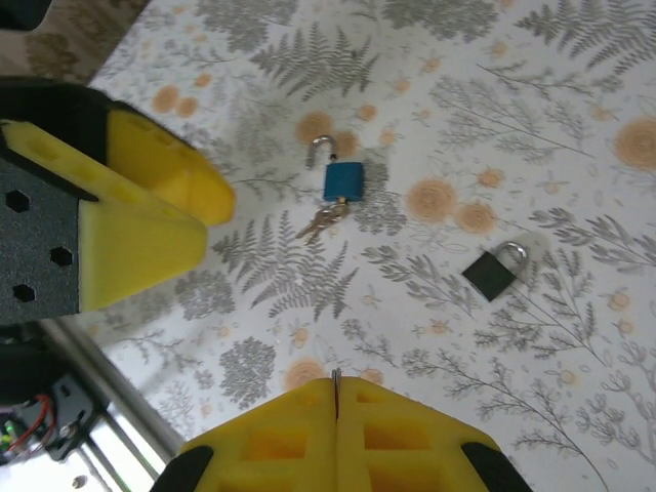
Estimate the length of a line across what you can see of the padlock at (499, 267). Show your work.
Physical size ≈ 2.9 cm
Endpoints: (485, 252), (512, 281)
Size in pixels = √((512 - 485)² + (281 - 252)²) = 40 px
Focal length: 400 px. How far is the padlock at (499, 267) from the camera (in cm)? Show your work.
Distance from the camera = focal length · physical size / size in pixels = 400 · 2.9 / 40 = 29.0 cm
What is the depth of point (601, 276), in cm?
30.0
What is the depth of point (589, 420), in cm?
27.8
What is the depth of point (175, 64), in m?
0.513
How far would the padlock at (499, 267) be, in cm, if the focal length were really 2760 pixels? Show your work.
Distance from the camera = focal length · physical size / size in pixels = 2760 · 2.9 / 40 = 200.1 cm
